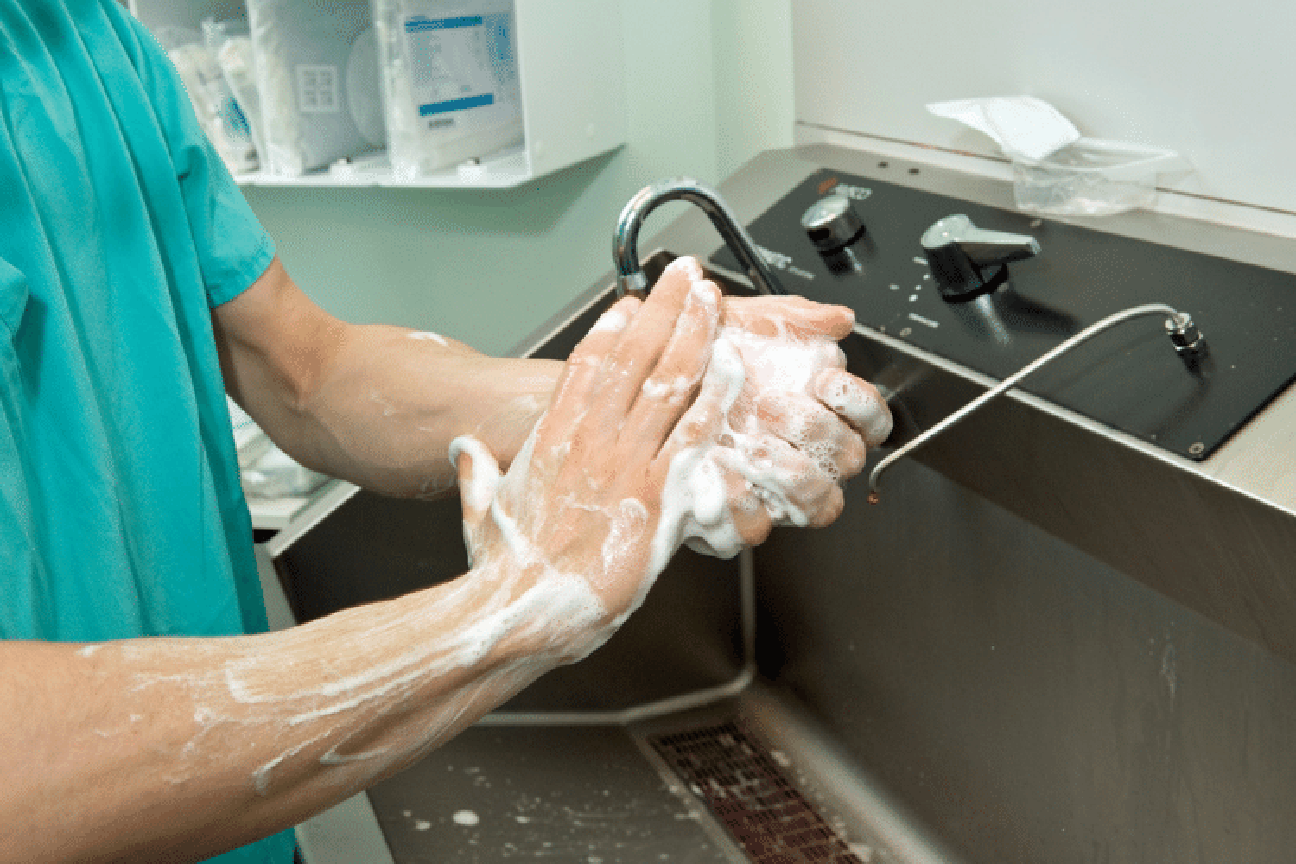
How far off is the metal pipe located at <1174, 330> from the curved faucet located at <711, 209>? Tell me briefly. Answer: My estimate is 0.338 m.
